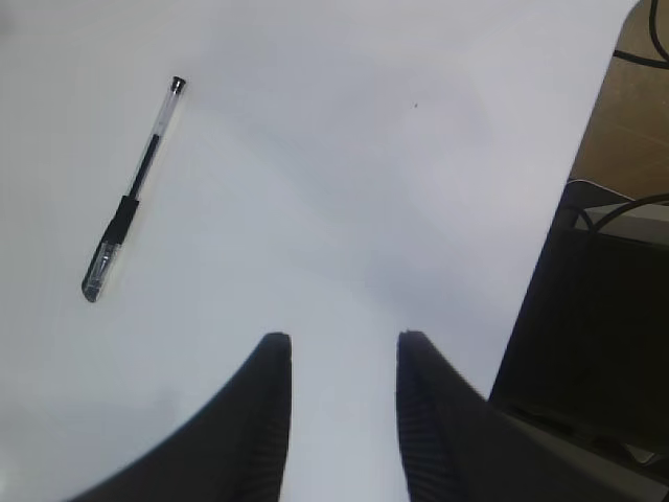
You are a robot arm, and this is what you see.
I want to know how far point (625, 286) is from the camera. About 0.605 m
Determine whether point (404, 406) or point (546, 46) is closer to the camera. Point (404, 406)
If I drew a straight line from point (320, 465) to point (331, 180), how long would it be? About 0.171 m
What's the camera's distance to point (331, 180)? About 0.322 m
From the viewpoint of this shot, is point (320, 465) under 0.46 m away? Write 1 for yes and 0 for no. 1
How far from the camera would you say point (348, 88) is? About 0.328 m
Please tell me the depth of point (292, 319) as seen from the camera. About 0.314 m
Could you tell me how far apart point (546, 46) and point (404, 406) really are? About 0.290 m
